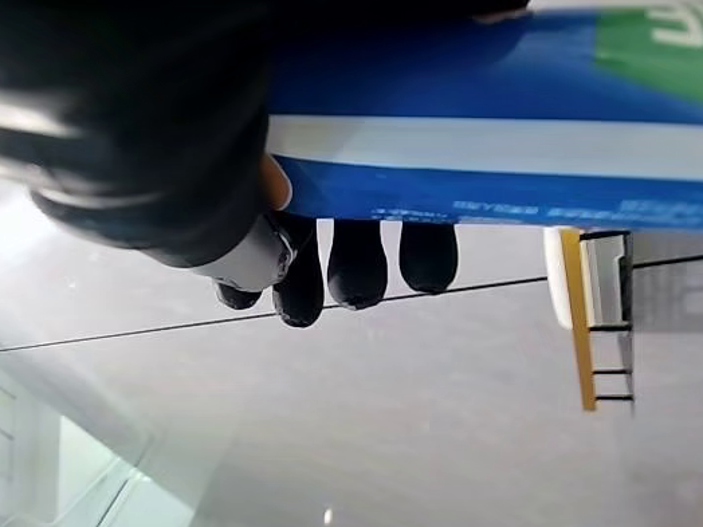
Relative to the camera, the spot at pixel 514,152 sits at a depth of 7.5 cm.
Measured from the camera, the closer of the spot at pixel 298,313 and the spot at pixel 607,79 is the spot at pixel 607,79.
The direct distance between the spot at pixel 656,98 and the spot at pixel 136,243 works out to 9.1 cm.
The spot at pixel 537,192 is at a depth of 8.1 cm.
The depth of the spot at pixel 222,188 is 7.7 cm.
